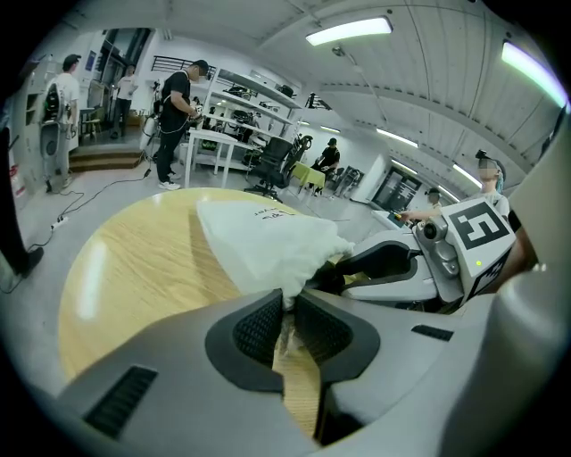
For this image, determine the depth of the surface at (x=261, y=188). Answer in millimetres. 2181 mm.
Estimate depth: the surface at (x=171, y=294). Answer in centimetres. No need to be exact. 13 cm.
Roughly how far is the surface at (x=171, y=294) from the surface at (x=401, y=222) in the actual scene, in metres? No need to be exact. 1.19 m.
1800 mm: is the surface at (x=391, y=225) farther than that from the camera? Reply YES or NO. NO.
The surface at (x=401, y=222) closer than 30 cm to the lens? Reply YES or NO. NO.
